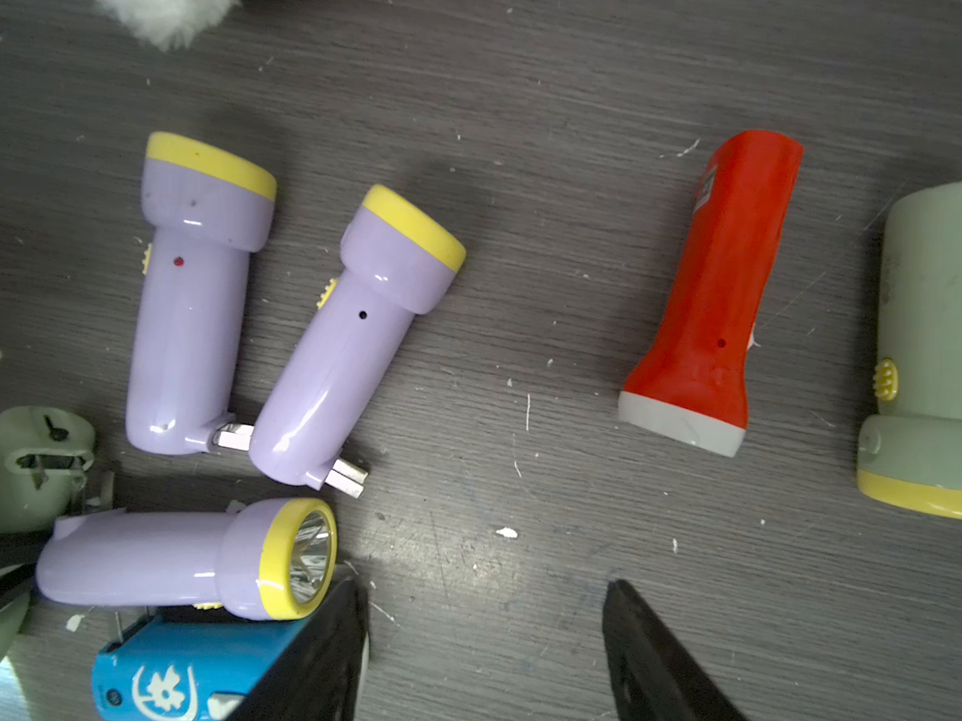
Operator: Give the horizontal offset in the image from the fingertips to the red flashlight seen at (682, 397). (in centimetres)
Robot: right: 7.0 cm
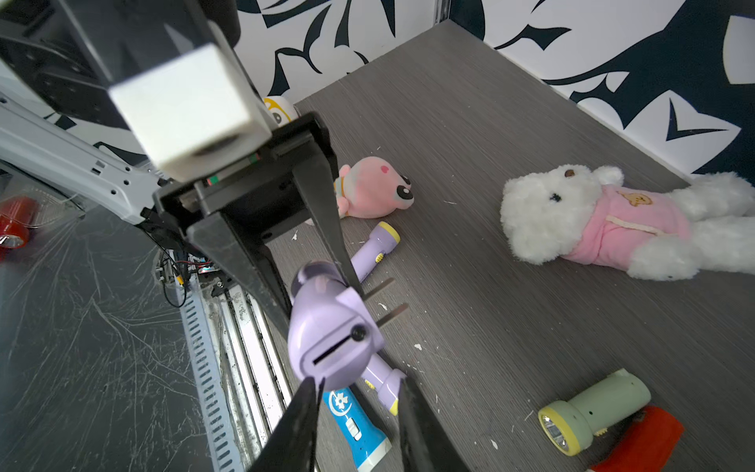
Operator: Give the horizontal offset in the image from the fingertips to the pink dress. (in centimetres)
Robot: right: 32.8 cm
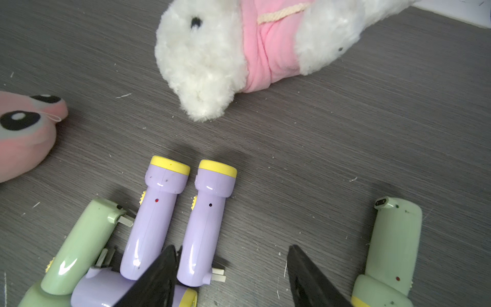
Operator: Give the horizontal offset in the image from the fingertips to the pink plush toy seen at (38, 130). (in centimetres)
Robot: left: 21.6 cm
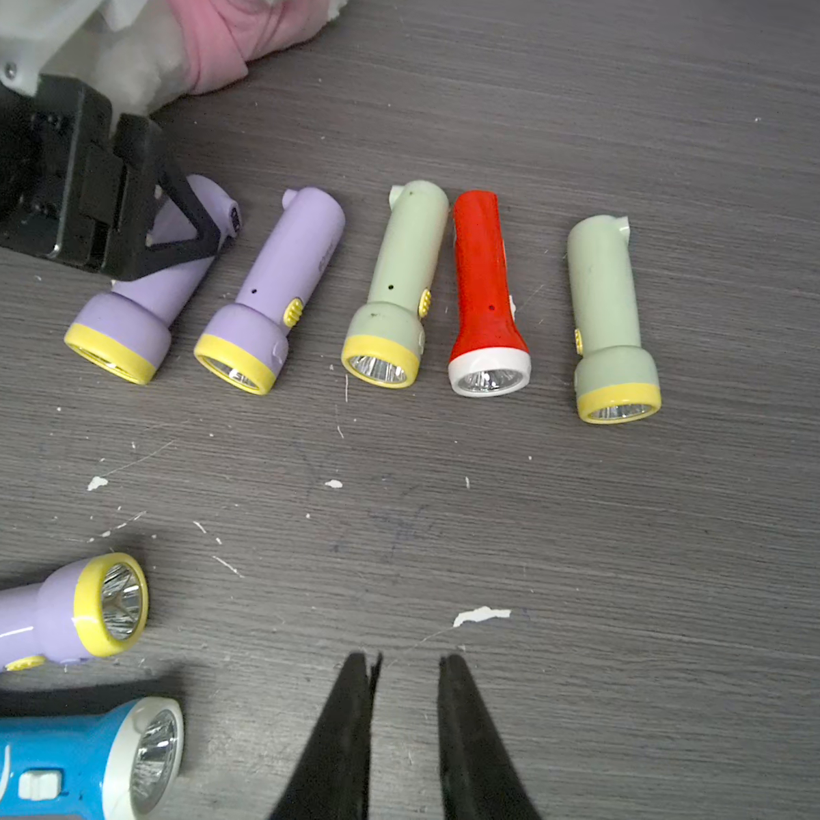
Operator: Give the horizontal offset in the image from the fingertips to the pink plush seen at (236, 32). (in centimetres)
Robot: left: 10.8 cm
